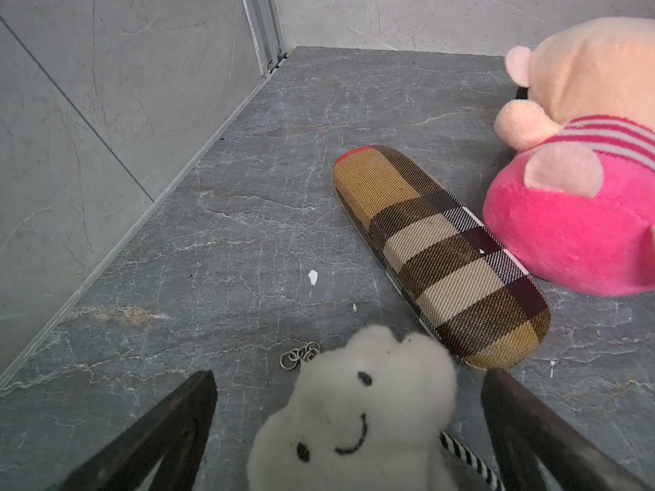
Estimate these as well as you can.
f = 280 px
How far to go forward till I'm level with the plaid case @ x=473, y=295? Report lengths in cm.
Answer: 4.1
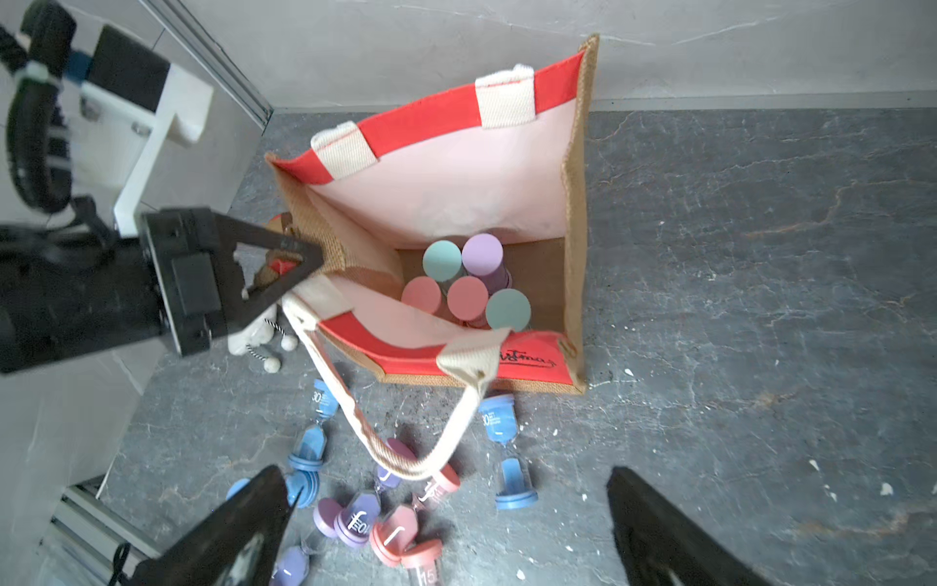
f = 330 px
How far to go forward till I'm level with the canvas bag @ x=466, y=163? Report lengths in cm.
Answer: 23.1
